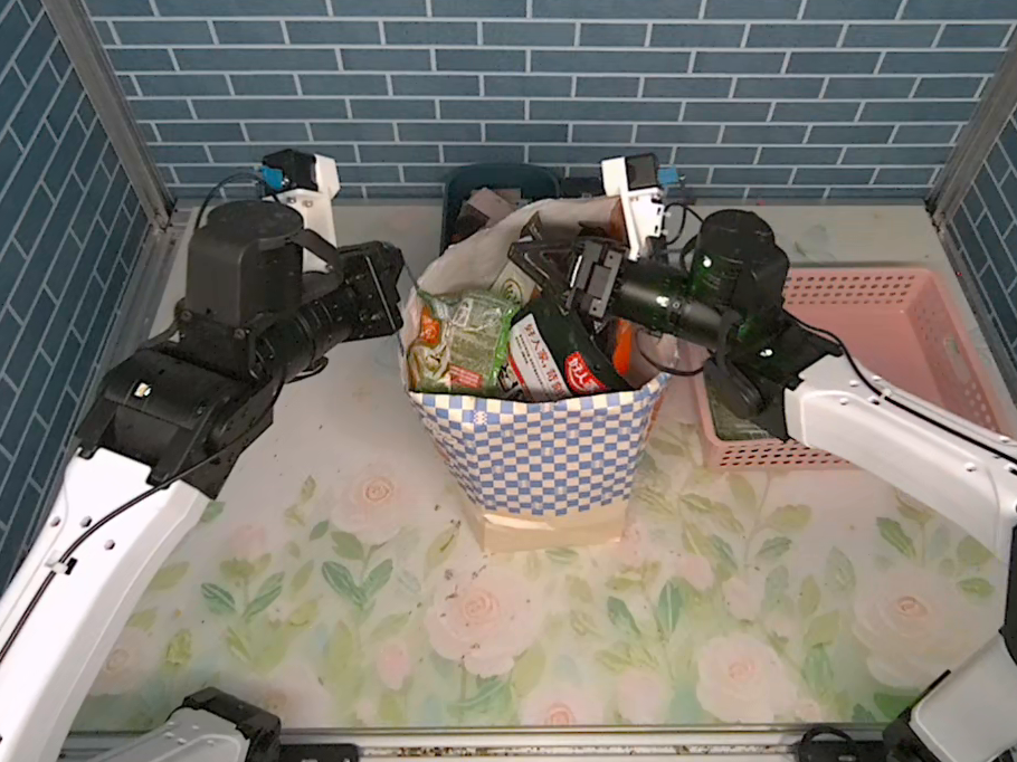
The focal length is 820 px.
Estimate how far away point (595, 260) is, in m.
0.68
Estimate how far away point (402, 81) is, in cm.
110.8
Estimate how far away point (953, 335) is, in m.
1.00
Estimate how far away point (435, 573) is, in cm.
88.3
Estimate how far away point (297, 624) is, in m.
0.85
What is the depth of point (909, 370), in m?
1.08
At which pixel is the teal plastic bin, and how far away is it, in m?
(496, 174), 1.209 m
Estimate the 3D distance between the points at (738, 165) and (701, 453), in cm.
46.3
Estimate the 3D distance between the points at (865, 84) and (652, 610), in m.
0.74
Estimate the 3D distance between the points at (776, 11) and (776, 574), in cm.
66.9
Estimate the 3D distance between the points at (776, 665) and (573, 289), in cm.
46.1
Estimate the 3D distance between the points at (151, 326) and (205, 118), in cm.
29.8
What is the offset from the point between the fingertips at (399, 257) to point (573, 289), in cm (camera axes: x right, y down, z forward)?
14.6, 2.7, -1.3
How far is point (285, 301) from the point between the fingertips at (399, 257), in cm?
19.4
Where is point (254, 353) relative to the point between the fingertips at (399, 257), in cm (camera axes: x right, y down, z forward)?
-5.7, 6.2, -20.3
